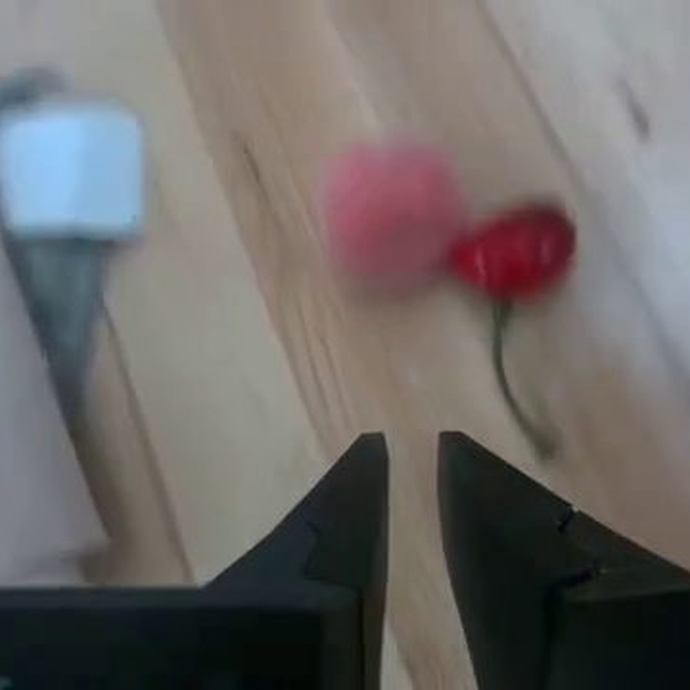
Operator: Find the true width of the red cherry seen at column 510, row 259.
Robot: The physical width of the red cherry seen at column 510, row 259 comes out to 22 mm.
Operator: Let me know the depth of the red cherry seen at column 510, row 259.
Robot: From the lens, the red cherry seen at column 510, row 259 is about 121 mm away.
